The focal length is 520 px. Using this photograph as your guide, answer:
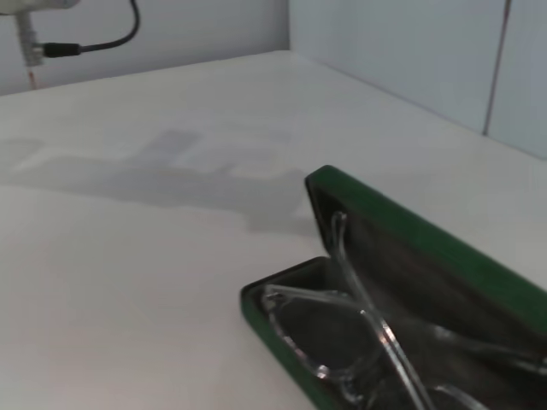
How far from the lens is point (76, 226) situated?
1.287 feet

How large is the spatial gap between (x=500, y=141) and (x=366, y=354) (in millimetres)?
315

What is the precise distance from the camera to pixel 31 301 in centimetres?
32.1

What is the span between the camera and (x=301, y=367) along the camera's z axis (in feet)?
0.86

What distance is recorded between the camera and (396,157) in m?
0.49

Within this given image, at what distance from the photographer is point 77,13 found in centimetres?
66.0

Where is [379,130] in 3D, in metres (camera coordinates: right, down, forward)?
(0.104, -0.080, 0.537)

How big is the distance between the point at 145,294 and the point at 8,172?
0.24m

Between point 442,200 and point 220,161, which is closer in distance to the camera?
point 442,200

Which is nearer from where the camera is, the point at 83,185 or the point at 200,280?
the point at 200,280

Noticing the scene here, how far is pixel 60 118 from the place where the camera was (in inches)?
23.16

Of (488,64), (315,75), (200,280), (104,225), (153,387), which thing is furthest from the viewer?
(315,75)

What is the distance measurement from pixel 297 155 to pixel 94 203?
18.8cm

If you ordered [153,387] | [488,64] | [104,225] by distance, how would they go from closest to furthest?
1. [153,387]
2. [104,225]
3. [488,64]

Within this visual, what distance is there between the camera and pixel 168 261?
354 mm

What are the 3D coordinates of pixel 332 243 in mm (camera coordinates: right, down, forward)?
(31, 21, 306)

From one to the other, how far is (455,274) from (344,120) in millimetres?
355

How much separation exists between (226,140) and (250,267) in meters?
0.21

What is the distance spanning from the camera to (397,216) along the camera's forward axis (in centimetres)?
26.1

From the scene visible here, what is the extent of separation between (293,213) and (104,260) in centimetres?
14.3

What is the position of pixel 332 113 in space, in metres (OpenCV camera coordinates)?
(0.061, -0.106, 0.582)

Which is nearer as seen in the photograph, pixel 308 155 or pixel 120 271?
pixel 120 271

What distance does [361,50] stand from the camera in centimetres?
64.3
